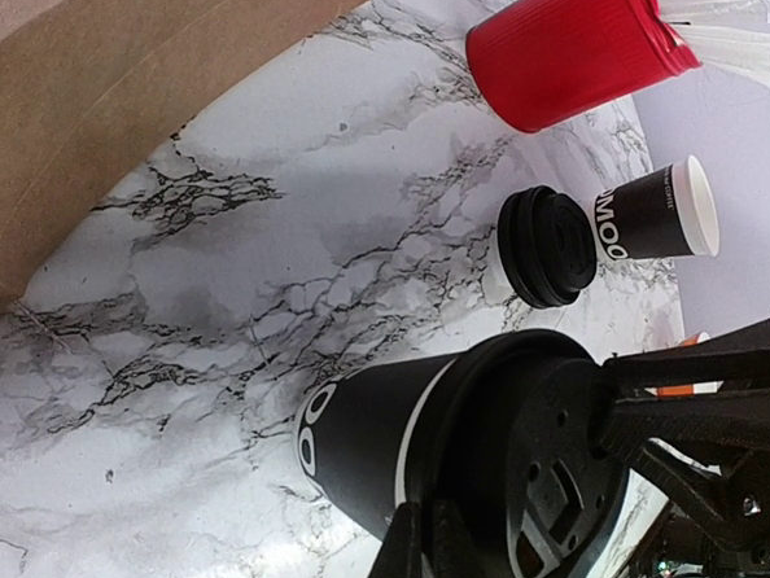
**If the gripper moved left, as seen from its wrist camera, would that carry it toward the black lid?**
no

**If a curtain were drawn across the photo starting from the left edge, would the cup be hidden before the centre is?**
no

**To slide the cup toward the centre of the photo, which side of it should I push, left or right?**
right

